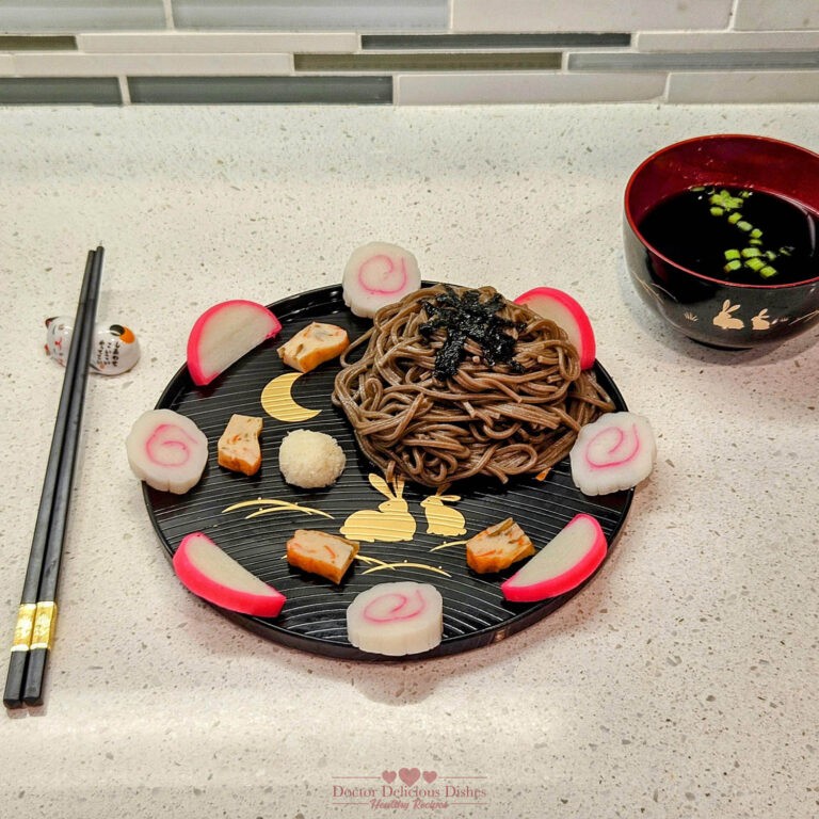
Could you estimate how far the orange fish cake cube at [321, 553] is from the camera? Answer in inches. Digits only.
25.5

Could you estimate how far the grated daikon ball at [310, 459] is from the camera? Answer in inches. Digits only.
26.8

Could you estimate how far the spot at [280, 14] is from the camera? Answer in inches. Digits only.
33.4

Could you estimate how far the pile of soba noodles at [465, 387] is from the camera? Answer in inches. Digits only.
28.1

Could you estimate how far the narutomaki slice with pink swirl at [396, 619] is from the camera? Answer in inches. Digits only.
24.5

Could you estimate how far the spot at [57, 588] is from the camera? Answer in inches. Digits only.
25.8

